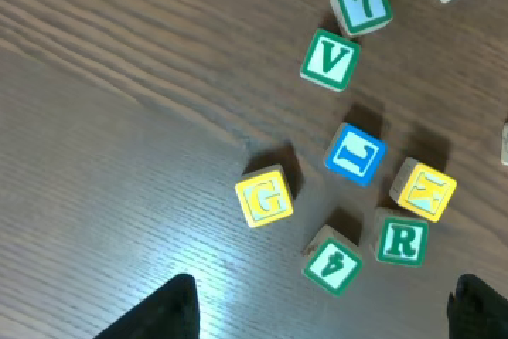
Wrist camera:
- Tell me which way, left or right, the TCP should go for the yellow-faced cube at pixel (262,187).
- Pretty sure it's left.
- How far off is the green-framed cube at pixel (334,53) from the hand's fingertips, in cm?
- About 20.9 cm.
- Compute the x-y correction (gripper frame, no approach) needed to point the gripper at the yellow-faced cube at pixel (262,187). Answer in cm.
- It's 3.6 cm left and 8.3 cm down in the gripper's frame.
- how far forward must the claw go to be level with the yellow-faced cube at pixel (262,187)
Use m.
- 0.175 m from the fingertips.
